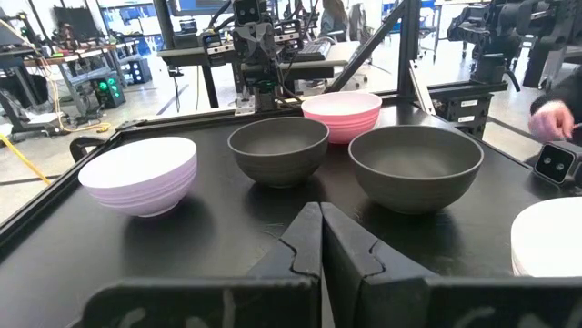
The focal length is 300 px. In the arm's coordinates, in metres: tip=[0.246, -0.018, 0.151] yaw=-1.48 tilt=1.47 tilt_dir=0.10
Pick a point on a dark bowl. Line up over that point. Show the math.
Dark bowl: at (416, 162)
Spot straight below the gripper: below the image
Error right in the image ≈ 0.152 m
Error up in the image ≈ 0.285 m
Image right, in the arm's axes = (cos(yaw), sin(yaw)) = (cos(-1.48), sin(-1.48)) = (0.091, -0.996)
Image up, in the arm's axes = (-sin(yaw), cos(yaw)) = (0.996, 0.091)
Move = error right × image right + error up × image up = 0.152 × (0.091, -0.996) + 0.285 × (0.996, 0.091) = (0.298, -0.125) m
Target = tip + move = (0.246, -0.018) + (0.298, -0.125) = (0.544, -0.143) m
Distance to move = √(0.298² + (-0.125)²) = 0.323 m
Lined up to begin with (within 0.02 m)? 0.323 ≥ 0.02, so no
